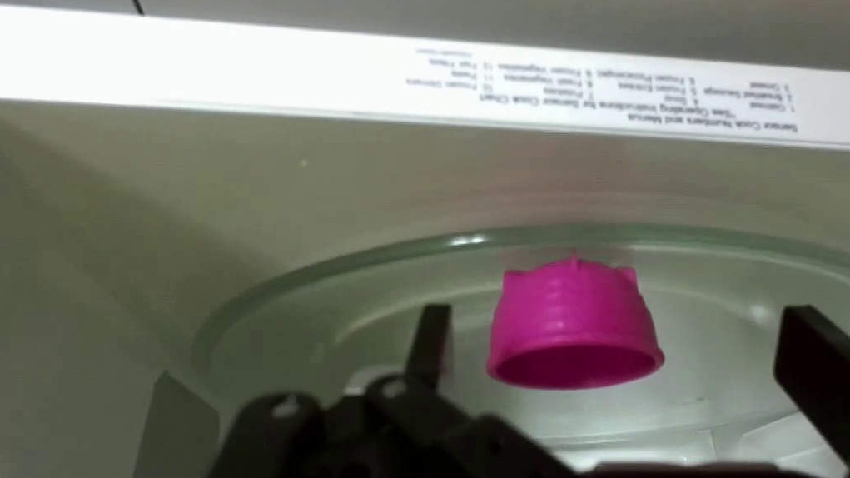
### What's the actual width across the pink cup? I need it in centimetres.
5.3

